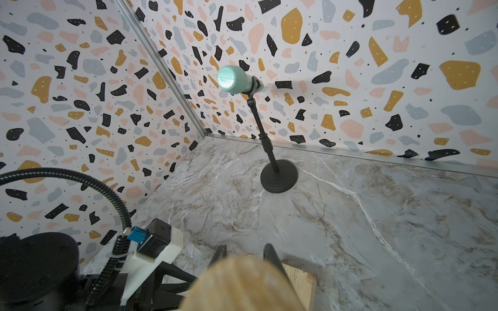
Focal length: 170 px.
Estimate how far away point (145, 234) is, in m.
0.205
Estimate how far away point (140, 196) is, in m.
0.775
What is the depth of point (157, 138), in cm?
79.5
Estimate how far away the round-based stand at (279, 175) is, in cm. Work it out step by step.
True span ≈ 11.2 cm
Endpoints: (261, 183), (296, 169)
Span in the image = √((296 - 261)² + (183 - 169)²) = 38 px
Distance from the camera = focal length × true span / span in the image = 170 × 11.2 / 38 = 50.1 cm
